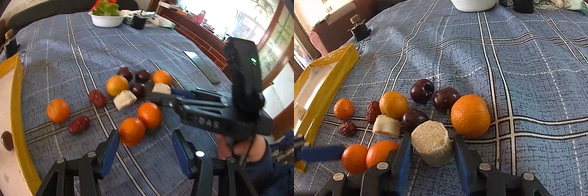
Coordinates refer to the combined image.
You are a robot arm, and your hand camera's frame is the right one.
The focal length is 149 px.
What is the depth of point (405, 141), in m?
0.106
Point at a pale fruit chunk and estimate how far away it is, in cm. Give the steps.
Pixel: (431, 143)
Opposite edges: (416, 152), (448, 136)
Size in pixels = sqrt((448 - 416)**2 + (152 - 136)**2) = 36 px
Physical size ~ 2.7 cm
Distance from the camera = focal length * physical size / size in pixels = 149 * 2.7 / 36 = 11.2 cm
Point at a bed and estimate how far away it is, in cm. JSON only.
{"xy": [542, 77], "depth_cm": 14.0}
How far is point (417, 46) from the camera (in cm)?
26.1
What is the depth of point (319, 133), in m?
0.203
